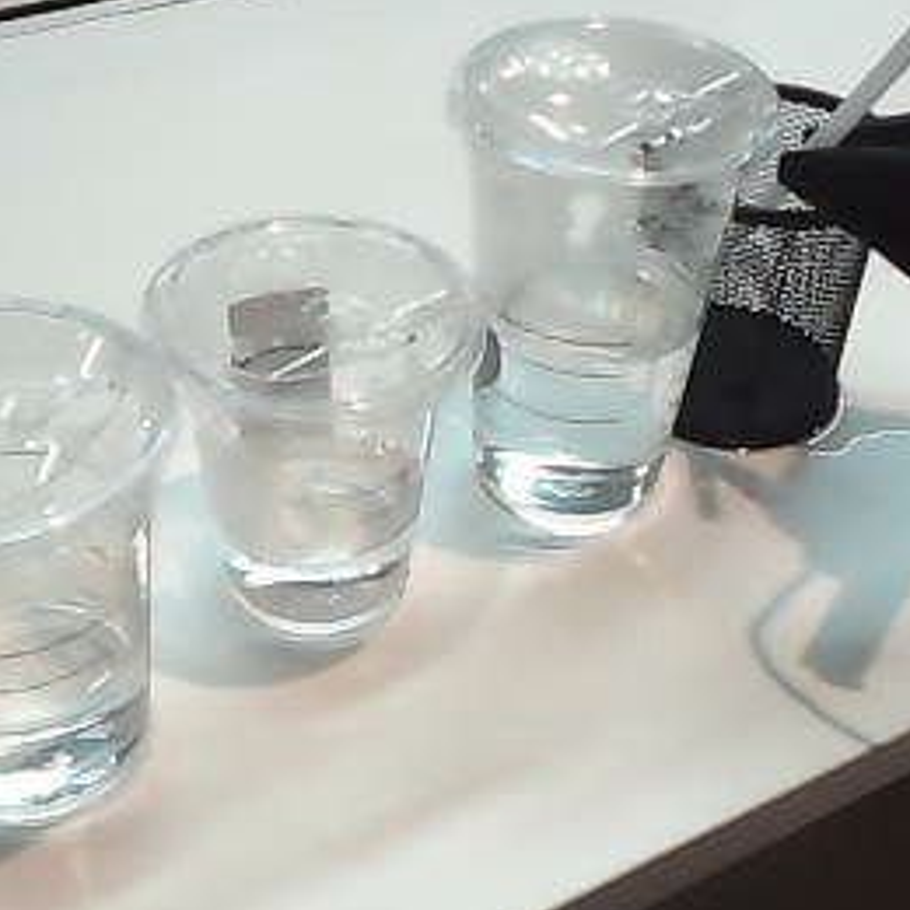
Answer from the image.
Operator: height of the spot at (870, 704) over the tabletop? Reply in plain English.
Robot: Relative to the tabletop, the height of the spot at (870, 704) is 0.0 cm.
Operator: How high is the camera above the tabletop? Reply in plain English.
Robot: The camera is 36.8 cm above the tabletop.
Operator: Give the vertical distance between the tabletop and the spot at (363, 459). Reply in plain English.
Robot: The spot at (363, 459) is 7.7 cm above the tabletop.
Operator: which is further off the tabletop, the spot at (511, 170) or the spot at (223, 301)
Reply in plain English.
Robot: The one that's higher is the spot at (511, 170).
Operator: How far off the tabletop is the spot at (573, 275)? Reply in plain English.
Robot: The spot at (573, 275) is 10.7 cm above the tabletop.
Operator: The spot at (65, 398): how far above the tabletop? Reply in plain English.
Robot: The spot at (65, 398) is 12.2 cm above the tabletop.
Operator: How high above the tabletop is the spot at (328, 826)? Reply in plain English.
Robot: Relative to the tabletop, the height of the spot at (328, 826) is 0.0 cm.
